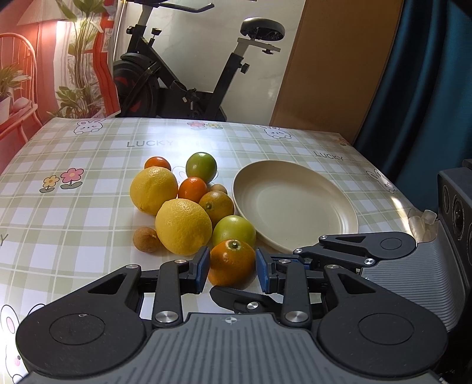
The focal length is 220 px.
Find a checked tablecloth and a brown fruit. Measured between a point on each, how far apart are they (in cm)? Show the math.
Checked tablecloth: at (74, 221), depth ≈ 22.4 cm
Brown fruit: at (145, 240), depth ≈ 20.8 cm
Offset in the image plane ≈ 11.0 cm
Depth offset = 22.4 − 20.8 = 1.6 cm
Distance = √(offset in the image plane² + depth offset²) = √(11.0² + 1.6²) = 11.1 cm
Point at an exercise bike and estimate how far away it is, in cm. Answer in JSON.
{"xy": [165, 70], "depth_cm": 96.8}
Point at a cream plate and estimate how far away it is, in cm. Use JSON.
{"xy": [295, 207], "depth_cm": 32.2}
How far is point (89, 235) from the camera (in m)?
0.217
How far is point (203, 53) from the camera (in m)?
1.148
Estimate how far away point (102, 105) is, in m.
0.945
